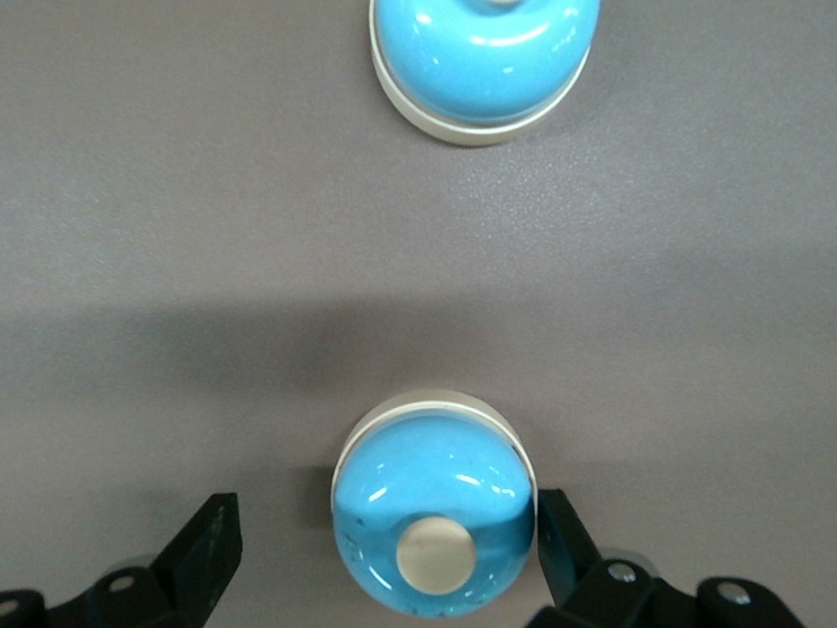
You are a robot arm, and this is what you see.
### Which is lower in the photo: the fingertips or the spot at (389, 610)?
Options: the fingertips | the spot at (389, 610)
the spot at (389, 610)

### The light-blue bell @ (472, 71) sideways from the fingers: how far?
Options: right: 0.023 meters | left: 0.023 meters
right: 0.023 meters

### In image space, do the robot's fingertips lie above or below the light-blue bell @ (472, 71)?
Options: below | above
below

